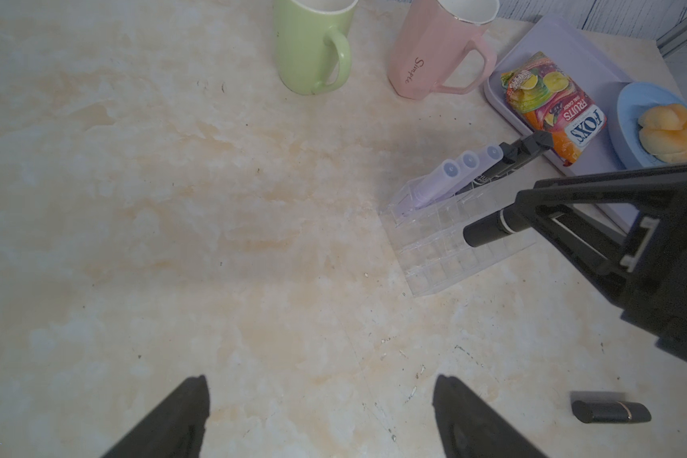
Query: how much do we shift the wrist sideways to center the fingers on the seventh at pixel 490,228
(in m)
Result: 0.137 m to the right
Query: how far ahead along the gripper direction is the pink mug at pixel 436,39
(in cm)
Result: 26.4 cm
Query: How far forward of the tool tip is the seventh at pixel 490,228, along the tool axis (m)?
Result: 0.124 m
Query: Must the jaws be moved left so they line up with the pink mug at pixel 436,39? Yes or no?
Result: No
